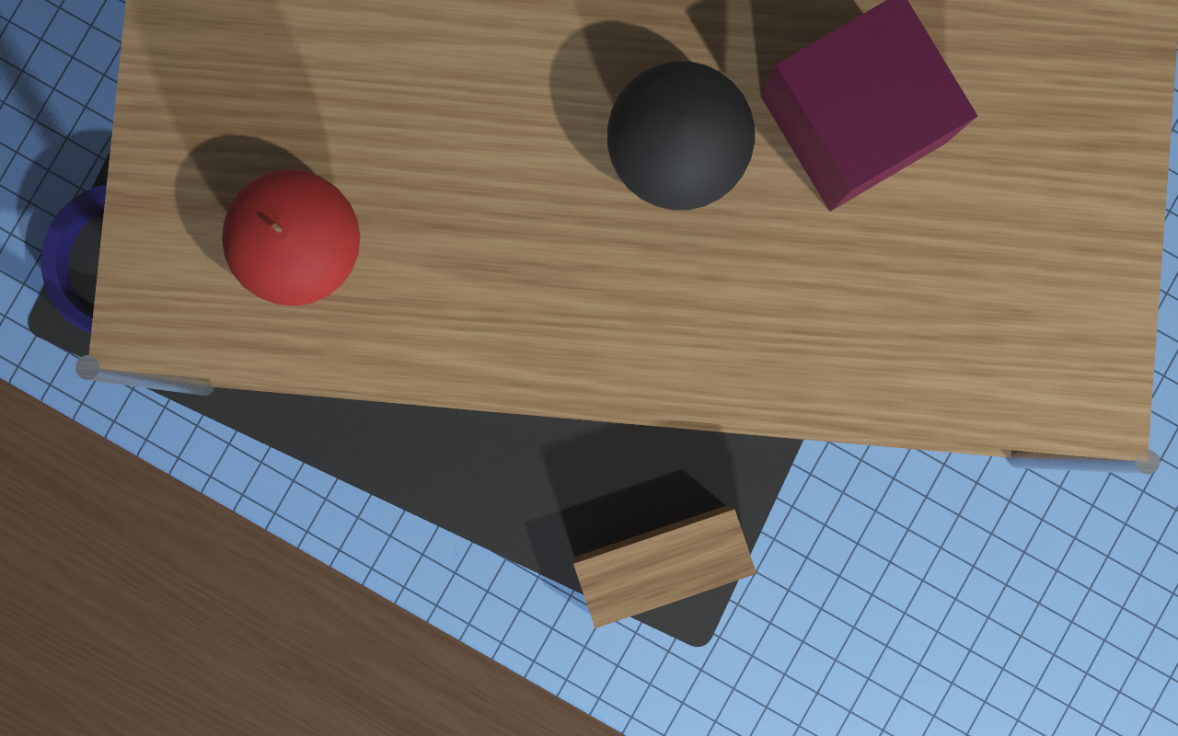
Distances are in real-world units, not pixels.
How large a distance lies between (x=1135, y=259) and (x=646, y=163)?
9.50 inches

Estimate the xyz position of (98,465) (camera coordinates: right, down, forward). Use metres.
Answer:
(-0.519, 0.103, 1.698)

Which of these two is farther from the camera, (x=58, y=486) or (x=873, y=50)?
(x=58, y=486)

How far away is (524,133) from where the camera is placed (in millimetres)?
758

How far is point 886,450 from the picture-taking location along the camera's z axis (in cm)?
98.0

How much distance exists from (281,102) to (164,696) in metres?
1.083

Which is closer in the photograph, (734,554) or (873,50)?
(873,50)

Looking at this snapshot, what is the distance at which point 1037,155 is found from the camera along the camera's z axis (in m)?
0.757

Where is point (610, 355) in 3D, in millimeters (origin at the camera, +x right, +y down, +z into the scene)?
(10, -6, 753)

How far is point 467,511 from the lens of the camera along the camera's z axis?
0.978 m

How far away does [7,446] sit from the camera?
1699 mm

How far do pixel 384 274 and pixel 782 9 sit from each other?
0.226m

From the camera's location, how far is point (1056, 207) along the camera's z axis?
75.6 centimetres

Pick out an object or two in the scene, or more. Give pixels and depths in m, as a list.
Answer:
- block [664,566]: 0.919 m

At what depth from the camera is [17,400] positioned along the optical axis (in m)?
1.702

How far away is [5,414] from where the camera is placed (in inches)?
66.97

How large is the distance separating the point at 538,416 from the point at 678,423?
0.085 metres
